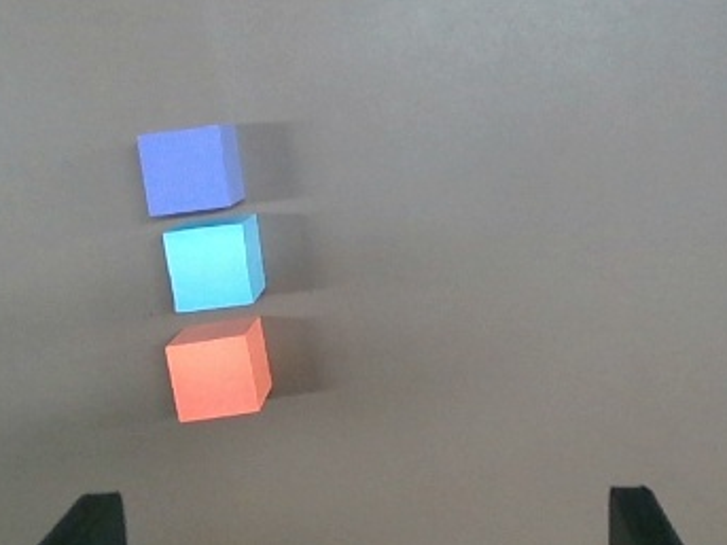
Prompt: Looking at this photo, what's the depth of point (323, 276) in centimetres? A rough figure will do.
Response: 68

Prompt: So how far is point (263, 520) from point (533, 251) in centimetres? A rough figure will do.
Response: 32

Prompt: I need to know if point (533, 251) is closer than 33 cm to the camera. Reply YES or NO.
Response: NO

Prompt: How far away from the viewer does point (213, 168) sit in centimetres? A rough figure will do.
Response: 60

